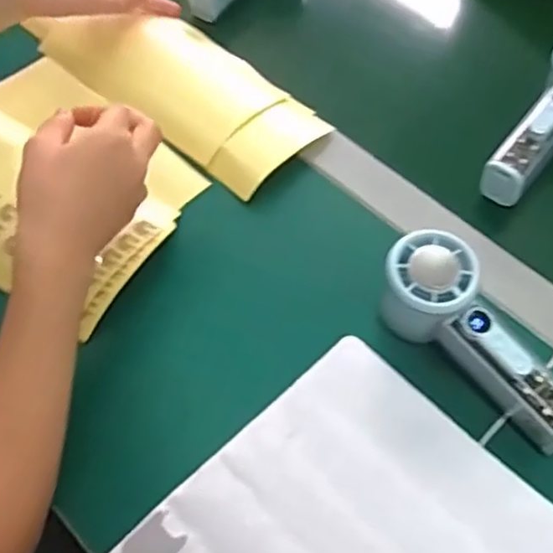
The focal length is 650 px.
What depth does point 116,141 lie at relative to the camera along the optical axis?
0.412 meters

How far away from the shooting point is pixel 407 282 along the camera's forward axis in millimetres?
399

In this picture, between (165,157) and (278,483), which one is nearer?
(278,483)

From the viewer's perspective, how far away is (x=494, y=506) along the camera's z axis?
362 mm

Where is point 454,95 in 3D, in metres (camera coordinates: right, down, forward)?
(0.202, -0.205, 0.737)

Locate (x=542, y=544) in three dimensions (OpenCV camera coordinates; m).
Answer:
(0.146, 0.147, 0.348)

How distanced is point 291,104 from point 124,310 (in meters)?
0.224

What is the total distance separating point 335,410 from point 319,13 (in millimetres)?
498

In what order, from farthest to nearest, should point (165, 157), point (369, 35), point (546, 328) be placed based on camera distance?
point (369, 35) → point (165, 157) → point (546, 328)

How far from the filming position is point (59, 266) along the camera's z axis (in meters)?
0.389

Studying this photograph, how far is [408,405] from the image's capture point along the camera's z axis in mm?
396

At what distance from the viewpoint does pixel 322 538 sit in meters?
0.371

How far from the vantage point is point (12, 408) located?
1.229 ft

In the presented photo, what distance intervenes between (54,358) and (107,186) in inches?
4.25

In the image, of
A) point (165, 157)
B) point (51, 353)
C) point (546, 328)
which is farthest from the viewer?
point (165, 157)

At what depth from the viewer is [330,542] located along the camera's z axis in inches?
14.53

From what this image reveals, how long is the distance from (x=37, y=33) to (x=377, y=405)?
0.459m

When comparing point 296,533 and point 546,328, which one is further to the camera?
point 546,328

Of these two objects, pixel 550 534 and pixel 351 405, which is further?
pixel 351 405

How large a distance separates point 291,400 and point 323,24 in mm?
486

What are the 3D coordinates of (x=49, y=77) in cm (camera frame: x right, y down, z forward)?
(-20.2, -17.7, 59.9)

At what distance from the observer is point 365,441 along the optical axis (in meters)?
0.390

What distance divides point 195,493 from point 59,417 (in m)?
0.093
